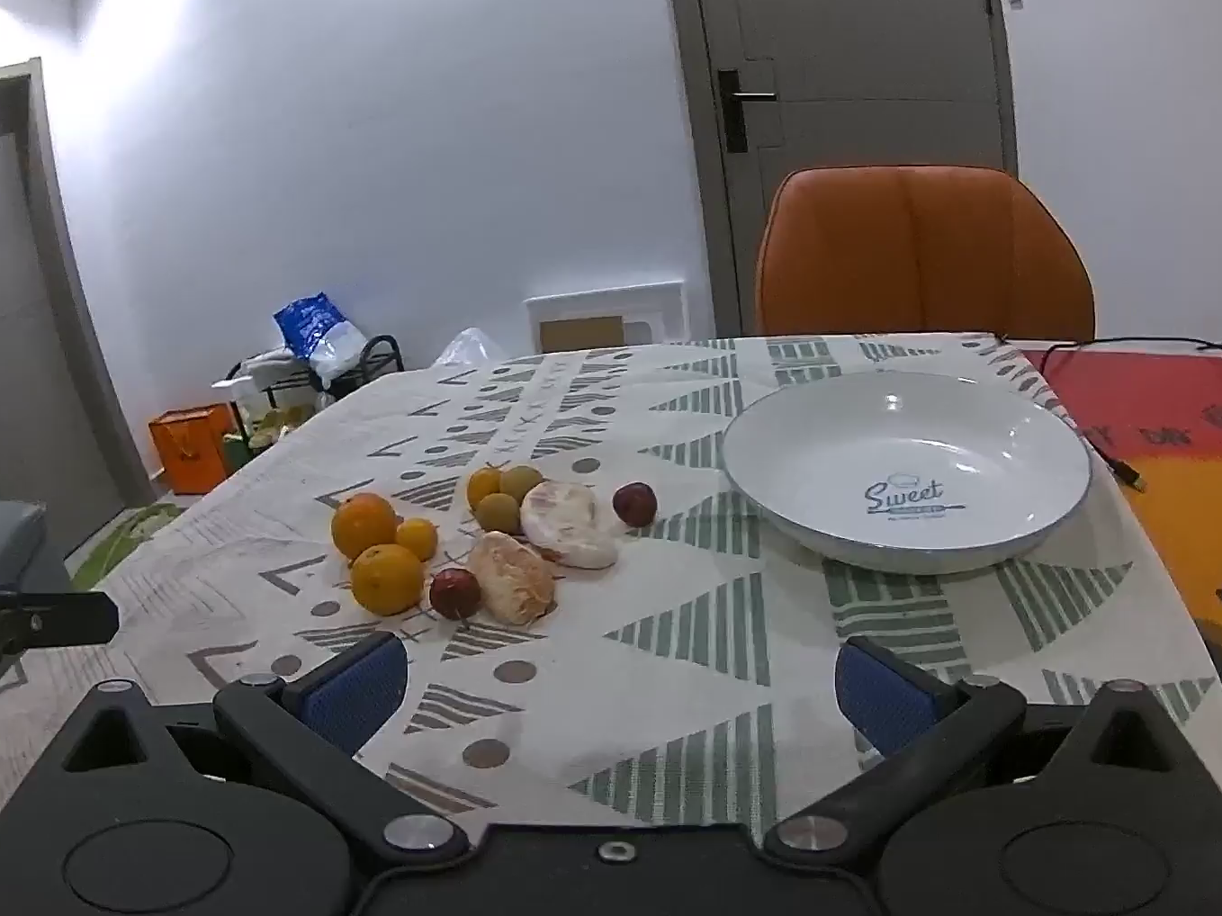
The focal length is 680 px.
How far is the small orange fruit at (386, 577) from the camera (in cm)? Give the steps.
True size ≈ 3.6 cm
Endpoints: (384, 544), (390, 614)
Apparent size = sqrt((390 - 384)^2 + (614 - 544)^2) = 70 px
Depth = focal length * true size / apparent size = 680 * 3.6 / 70 = 35.0 cm
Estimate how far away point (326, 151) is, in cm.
180.4
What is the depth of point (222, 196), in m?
1.928
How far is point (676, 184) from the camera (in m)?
1.689
